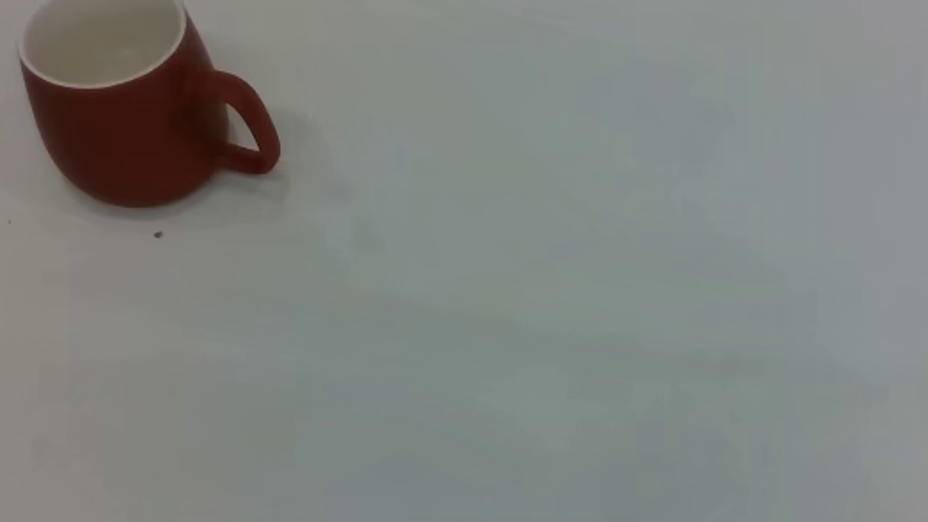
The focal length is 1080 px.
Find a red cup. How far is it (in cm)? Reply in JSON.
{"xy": [123, 98], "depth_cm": 51.2}
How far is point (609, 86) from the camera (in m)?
0.639
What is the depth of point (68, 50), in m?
0.543
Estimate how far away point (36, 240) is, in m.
0.576
